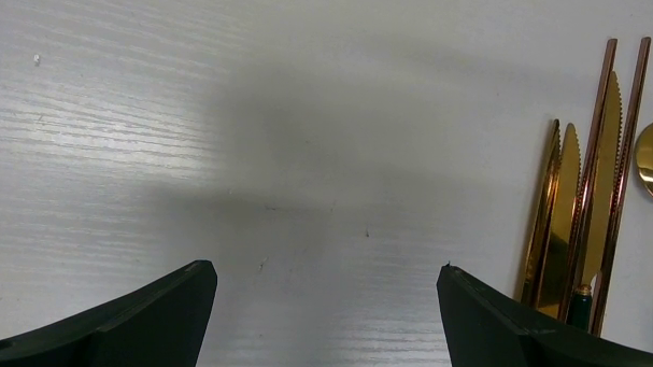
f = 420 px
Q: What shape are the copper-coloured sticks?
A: Long, thin and straight
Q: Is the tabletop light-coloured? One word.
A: Yes
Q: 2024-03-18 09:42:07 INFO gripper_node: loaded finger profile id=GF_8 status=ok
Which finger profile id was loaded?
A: The loaded finger profile id was GF_8.
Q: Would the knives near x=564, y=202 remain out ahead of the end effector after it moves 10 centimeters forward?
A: no
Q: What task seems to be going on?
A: The gripper seems to be sorting or picking up cutlery from a table.
